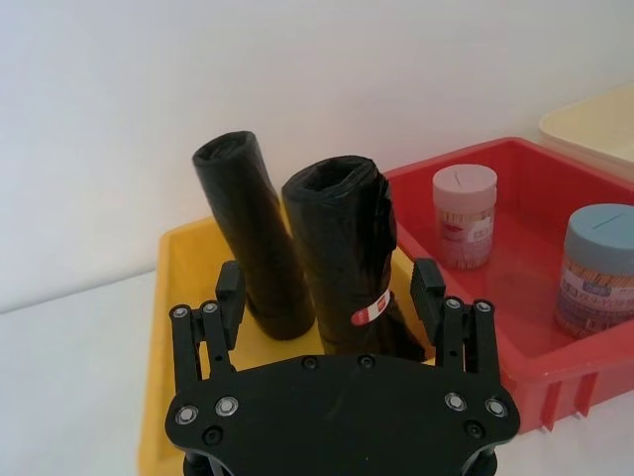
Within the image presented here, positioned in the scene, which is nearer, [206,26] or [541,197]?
[206,26]

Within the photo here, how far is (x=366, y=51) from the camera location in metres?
0.38

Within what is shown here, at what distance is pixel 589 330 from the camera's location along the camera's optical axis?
274mm

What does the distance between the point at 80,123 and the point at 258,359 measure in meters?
0.25

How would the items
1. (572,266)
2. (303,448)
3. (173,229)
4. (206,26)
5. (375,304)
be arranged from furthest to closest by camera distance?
1. (173,229)
2. (206,26)
3. (572,266)
4. (375,304)
5. (303,448)

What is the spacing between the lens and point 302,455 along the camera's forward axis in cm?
9.3

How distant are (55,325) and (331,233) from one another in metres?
0.36

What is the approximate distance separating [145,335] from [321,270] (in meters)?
0.26

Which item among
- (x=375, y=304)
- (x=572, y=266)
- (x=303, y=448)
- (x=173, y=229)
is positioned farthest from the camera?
(x=173, y=229)

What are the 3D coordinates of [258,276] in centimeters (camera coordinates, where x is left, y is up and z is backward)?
(4.2, -2.7, -28.5)

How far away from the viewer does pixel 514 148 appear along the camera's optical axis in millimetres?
416

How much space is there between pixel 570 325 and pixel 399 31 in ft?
1.00

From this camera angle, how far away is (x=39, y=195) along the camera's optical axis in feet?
1.17

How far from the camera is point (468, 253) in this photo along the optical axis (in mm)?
356

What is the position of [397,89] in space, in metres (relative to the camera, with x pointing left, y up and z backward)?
(-0.086, 0.158, -0.410)

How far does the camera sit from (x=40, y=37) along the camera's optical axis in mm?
294

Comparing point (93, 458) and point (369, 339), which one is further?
point (93, 458)

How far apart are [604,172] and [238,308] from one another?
1.110 feet

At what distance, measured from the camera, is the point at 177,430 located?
0.10 meters

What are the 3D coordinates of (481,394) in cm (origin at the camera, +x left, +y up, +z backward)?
(-4.6, -4.3, -10.7)

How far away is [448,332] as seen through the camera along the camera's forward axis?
0.467 feet

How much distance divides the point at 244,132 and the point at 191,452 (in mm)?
209

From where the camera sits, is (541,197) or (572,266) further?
(541,197)
